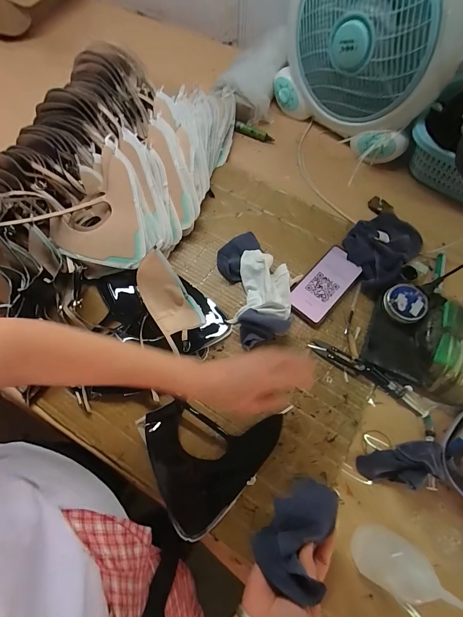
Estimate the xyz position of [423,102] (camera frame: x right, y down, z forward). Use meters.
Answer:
(0.364, -0.392, 0.584)

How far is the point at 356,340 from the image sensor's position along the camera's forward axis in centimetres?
53.9

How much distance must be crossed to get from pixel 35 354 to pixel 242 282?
355 mm

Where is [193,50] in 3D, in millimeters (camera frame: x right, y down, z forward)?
(-134, -918, 1094)

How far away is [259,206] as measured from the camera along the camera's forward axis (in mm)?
649

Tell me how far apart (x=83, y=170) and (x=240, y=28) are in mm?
790

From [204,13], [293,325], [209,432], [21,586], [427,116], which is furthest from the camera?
[204,13]

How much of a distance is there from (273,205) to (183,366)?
0.428 meters

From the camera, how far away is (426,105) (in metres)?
0.591

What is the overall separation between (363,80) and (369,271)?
372mm

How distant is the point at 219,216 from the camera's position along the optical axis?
64.7cm

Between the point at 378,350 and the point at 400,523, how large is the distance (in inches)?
9.83

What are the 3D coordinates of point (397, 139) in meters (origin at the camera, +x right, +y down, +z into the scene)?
(0.345, -0.351, 0.639)

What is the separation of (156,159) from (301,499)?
601 millimetres

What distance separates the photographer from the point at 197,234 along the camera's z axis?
621 millimetres

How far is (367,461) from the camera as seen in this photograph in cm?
45.3

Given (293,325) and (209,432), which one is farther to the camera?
(293,325)

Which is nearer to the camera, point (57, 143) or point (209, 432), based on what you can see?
point (209, 432)

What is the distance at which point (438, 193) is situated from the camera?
0.673 m

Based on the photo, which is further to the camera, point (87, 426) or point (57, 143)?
point (57, 143)

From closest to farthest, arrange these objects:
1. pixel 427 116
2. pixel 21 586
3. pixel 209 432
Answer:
pixel 21 586 → pixel 209 432 → pixel 427 116

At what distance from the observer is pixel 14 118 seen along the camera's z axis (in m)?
1.169

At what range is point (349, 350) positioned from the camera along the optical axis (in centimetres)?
52.6
